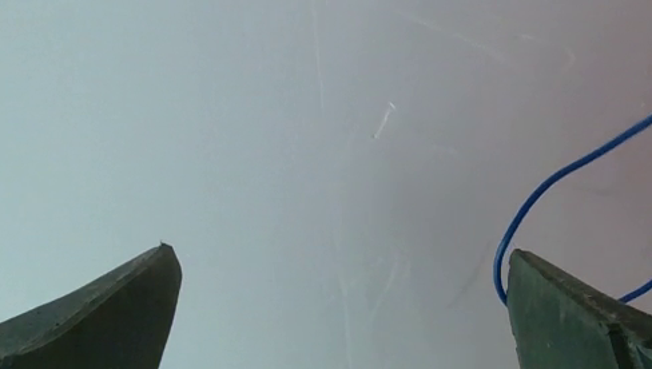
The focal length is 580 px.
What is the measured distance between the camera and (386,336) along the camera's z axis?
207mm

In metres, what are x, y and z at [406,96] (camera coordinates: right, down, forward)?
(0.030, -0.032, 0.212)

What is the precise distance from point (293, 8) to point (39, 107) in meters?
0.12

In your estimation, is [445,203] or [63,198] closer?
[445,203]

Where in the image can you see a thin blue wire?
(627, 135)

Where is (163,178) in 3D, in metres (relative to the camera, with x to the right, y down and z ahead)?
(-0.064, -0.002, 0.230)

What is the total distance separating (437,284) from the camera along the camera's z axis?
0.20 metres

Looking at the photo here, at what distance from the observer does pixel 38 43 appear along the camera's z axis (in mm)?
247

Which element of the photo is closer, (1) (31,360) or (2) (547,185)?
(1) (31,360)

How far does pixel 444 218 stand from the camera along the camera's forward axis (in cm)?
20.6

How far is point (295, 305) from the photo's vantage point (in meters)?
0.21

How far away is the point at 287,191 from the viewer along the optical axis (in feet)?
0.72

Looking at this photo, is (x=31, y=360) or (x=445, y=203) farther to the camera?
(x=445, y=203)

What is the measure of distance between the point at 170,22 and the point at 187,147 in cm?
5.2

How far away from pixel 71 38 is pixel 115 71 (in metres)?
0.03

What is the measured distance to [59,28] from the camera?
245mm

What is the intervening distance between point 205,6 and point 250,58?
0.096 ft

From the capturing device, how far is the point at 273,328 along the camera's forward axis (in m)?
0.22
